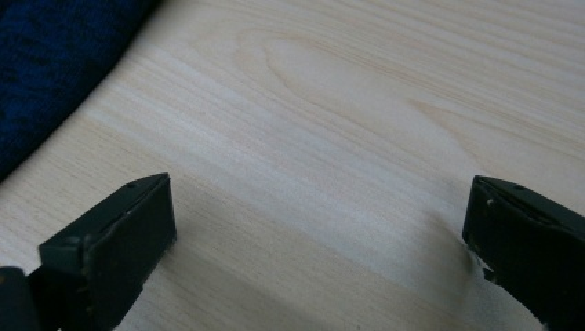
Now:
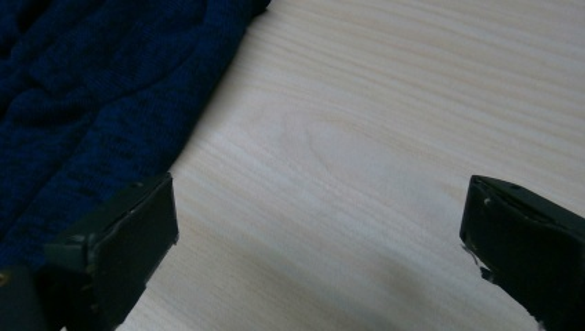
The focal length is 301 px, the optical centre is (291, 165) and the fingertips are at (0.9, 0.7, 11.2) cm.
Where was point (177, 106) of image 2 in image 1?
[106, 6]
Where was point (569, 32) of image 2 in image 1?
out of view
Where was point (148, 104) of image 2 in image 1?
[68, 2]
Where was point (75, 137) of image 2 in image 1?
out of view
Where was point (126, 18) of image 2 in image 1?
out of view
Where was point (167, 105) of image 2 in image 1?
[94, 4]
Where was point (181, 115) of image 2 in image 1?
[112, 17]
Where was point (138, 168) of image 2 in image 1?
[55, 76]
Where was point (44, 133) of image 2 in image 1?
out of view
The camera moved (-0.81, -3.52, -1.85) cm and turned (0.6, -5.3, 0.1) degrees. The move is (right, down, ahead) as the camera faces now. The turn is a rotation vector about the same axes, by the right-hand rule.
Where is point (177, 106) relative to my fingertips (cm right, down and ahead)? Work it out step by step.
Match in image 1: (106, 6)
Lens distortion: small
Without the rotation = (106, 6) rotated by (-0.6, 5.3, -0.1) degrees = (143, 18)
Shift in y = 18 − 106 = -88 px
Pixels from centre = 18 − 165 = -147 px
Depth = (focal length × move down − pixels from centre × move ahead) ÷ shift = (301 × (-3.52) − (-147) × (-1.85)) ÷ (-88) = (-1059.52 − 271.95) ÷ (-88) = -1331.47 ÷ (-88) = 15.1 cm
Right of the camera = (x − centre x) × depth ÷ focal length = (177 − 291) × 15.1 ÷ 301 = -5.7 cm
Down from the camera = (y − centre y) × depth ÷ focal length = (106 − 165) × 15.1 ÷ 301 = -3.0 cm
Offset = (right, down, depth) − fingertips = (-5.7, -3.0, 15.1) − (0.9, 0.7, 11.2) = (-6.6, -3.7, 3.9) cm
Between the fingers? no
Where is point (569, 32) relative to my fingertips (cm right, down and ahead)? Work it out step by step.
Match in image 1: out of view, so can't triangulate
Estimated depth ≈ 18.0 cm
Right of the camera = (x − centre x) × depth ÷ focal length = (569 − 291) × 18.0 ÷ 301 = 16.6 cm
Down from the camera = (y − centre y) × depth ÷ focal length = (32 − 165) × 18.0 ÷ 301 = -8.0 cm
Offset = (right, down, depth) − fingertips = (16.6, -8.0, 18.0) − (0.9, 0.7, 11.2) = (15.7, -8.7, 6.8) cm
Between the fingers? no
